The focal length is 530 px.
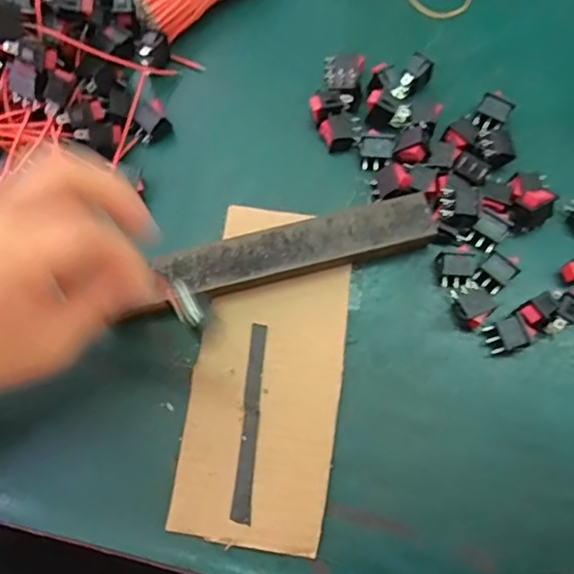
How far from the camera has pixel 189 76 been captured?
38.0cm

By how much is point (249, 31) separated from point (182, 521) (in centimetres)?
33.0

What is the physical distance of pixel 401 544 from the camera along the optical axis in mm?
273

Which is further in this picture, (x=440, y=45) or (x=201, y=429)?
(x=440, y=45)

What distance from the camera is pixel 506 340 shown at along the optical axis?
30.6cm

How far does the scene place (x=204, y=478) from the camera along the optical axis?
286 mm

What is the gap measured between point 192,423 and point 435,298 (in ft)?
0.538

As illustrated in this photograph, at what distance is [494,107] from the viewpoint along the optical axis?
0.360m

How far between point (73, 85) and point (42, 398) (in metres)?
0.187

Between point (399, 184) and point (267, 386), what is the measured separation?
14.5 centimetres

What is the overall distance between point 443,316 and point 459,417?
0.062 m

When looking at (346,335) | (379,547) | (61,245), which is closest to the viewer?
(61,245)

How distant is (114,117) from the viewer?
352 mm

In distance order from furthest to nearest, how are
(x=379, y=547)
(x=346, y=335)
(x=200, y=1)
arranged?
(x=200, y=1) → (x=346, y=335) → (x=379, y=547)

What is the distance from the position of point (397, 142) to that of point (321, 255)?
0.093 metres

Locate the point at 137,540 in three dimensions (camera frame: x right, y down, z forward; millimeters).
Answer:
(-81, 138, 276)

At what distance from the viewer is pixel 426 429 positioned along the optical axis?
29.4 centimetres

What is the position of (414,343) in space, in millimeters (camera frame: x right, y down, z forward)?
(76, 34, 315)

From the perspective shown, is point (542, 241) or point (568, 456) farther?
point (542, 241)

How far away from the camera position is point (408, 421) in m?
0.296

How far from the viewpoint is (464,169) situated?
33.4 cm

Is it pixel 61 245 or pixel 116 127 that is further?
pixel 116 127

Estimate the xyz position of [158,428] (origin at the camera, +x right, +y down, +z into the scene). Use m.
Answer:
(-0.074, 0.082, 0.299)
